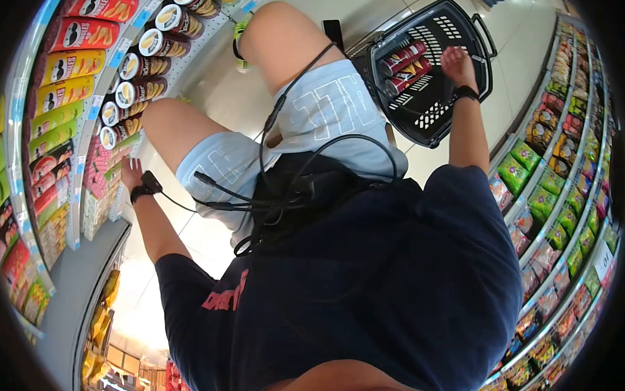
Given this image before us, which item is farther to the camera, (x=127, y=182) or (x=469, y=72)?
(x=127, y=182)

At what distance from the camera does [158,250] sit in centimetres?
32.9

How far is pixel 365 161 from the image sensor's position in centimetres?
33.9

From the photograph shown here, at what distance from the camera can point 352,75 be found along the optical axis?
292mm

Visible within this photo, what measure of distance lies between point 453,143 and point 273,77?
1.194 ft

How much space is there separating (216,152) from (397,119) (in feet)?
2.162

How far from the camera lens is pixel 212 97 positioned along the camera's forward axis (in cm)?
69.2

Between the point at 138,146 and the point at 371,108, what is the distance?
902 millimetres

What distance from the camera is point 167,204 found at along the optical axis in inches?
43.44

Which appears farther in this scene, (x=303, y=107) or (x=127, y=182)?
(x=127, y=182)

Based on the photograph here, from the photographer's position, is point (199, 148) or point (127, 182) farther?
point (127, 182)

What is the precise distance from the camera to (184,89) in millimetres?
649

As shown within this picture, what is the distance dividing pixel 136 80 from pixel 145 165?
48.0cm

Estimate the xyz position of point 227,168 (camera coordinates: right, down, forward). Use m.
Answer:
(-0.153, -0.047, 0.354)

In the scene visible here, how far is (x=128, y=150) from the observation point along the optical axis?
1.949ft

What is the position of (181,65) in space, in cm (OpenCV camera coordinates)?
(-47.0, -46.0, 53.0)

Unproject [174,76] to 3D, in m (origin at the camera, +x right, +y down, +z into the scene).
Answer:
(-0.498, -0.421, 0.542)

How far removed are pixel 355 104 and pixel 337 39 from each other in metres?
0.619

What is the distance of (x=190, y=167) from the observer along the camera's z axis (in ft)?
1.106

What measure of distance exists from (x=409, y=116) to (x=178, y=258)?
829mm

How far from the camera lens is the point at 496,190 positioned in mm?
1108
